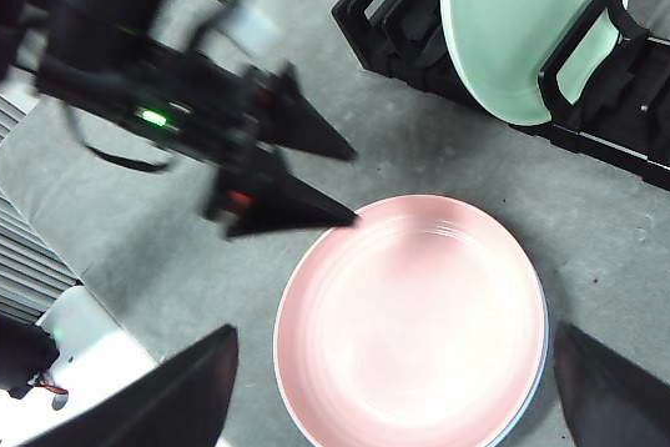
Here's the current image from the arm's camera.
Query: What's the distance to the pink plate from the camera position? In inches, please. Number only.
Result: 16.4
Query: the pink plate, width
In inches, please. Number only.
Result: 7.7
